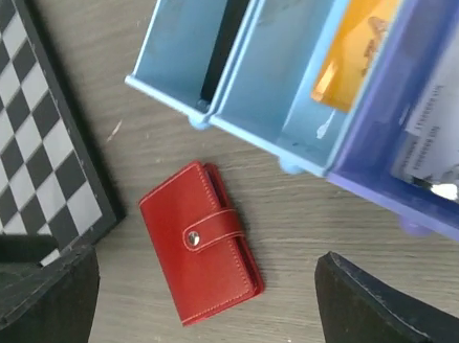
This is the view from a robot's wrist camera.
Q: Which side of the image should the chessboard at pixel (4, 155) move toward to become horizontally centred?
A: Right.
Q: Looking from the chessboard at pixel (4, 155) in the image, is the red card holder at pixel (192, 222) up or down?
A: Down.
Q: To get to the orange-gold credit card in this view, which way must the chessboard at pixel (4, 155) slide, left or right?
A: Right.
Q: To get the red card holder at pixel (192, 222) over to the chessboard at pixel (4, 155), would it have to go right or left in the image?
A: Left.
